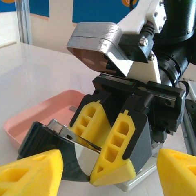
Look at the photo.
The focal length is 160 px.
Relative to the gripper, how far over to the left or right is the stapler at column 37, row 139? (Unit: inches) Probably 1.6 in left.
